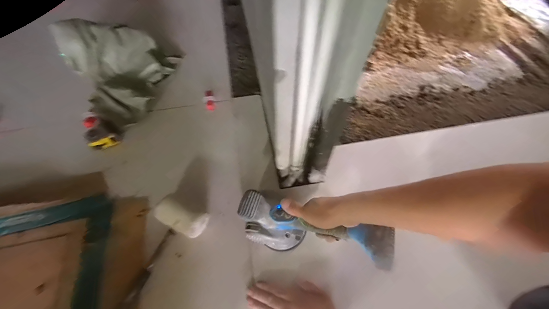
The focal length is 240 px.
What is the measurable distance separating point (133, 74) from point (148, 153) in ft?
0.814

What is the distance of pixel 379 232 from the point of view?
0.380 metres

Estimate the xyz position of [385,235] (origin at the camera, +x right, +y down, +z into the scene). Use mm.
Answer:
(180, 131, 380)

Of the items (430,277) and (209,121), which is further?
(209,121)

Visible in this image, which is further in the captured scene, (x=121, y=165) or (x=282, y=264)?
(x=121, y=165)

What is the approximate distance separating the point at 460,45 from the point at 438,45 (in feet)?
0.294

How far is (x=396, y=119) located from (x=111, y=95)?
88.7 cm

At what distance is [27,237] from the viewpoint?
0.565 m

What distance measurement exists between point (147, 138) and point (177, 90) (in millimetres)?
205

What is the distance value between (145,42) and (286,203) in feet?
2.419

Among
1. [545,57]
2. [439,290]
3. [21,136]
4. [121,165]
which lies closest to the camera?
[439,290]

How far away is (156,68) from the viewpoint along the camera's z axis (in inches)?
30.18

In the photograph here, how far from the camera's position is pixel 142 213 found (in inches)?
22.73

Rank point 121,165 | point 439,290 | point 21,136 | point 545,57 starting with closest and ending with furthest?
point 439,290
point 121,165
point 21,136
point 545,57

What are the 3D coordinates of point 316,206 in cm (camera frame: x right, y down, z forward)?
(7.5, 9.1, 41.7)

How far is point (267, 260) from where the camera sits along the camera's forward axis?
1.698 ft

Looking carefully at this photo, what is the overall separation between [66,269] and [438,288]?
834 millimetres

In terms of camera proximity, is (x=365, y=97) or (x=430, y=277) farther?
(x=365, y=97)

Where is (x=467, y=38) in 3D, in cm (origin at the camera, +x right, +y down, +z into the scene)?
(78.2, -47.1, 95.7)

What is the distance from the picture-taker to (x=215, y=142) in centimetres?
67.2

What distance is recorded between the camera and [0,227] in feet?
1.772

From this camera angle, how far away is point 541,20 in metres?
1.054

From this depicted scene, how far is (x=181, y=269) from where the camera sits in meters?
0.505
